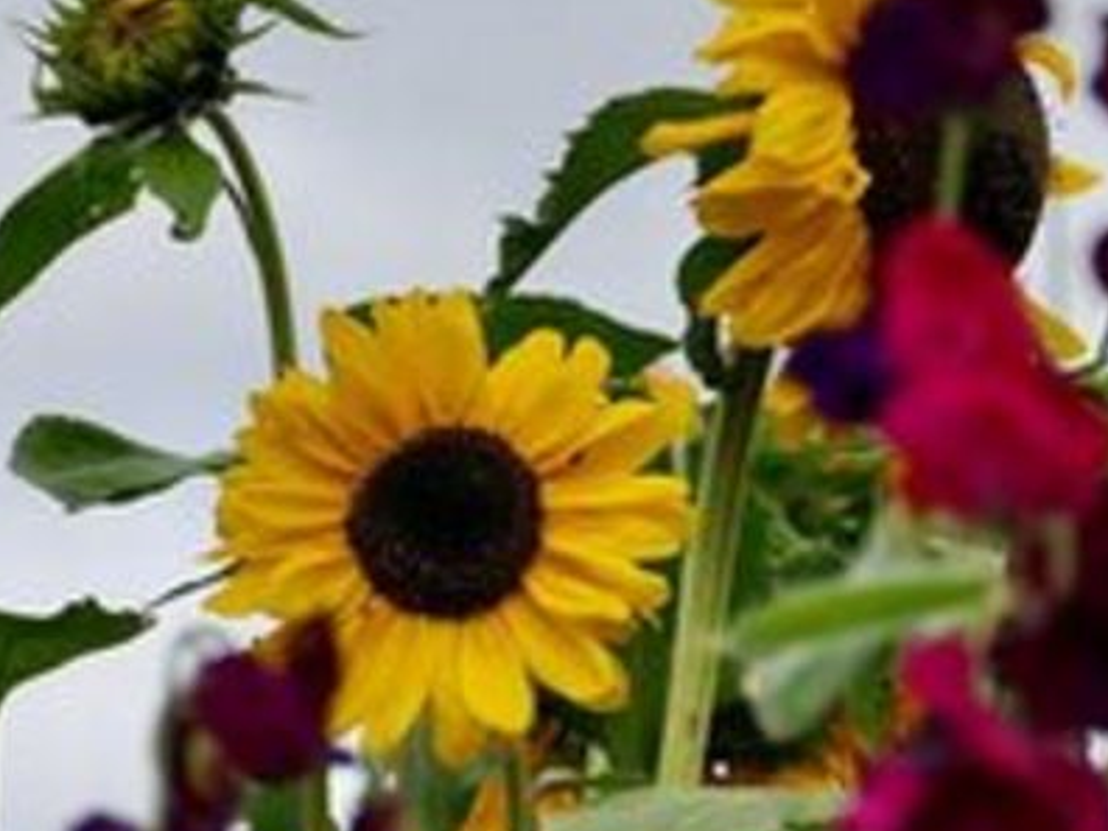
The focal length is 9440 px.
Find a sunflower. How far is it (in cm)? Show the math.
Pixel: (451, 519)
Opposite edges: (242, 460), (664, 580)
Size in the image = sqrt((664 - 242)^2 + (580 - 460)^2) = 439 px
Actual size: about 11.8 cm
Distance from the camera = focal length * actual size / size in the image = 9440 * 11.8 / 439 = 253.7 cm
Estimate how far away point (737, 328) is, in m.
2.40
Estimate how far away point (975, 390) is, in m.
1.45
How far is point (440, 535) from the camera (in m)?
2.55
